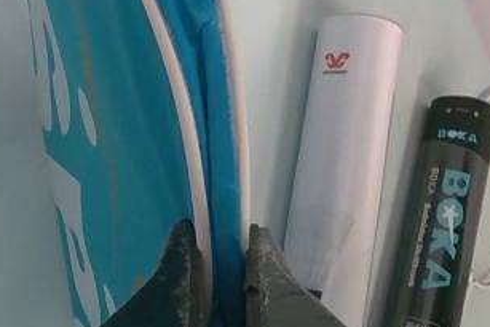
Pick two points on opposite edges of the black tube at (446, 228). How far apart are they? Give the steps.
True span ~ 6.2 cm
Opposite edges: (405, 220), (474, 234)
Span in pixels = sqrt((474 - 405)**2 + (234 - 220)**2) = 70 px
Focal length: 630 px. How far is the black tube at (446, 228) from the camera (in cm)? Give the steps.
Distance from the camera = focal length * true span / span in pixels = 630 * 6.2 / 70 = 55.8 cm
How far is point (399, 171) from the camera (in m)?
0.598
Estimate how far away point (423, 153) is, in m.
0.600
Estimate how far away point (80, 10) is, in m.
0.171
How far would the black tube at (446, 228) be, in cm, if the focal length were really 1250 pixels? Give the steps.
Distance from the camera = focal length * true span / span in pixels = 1250 * 6.2 / 70 = 110.7 cm
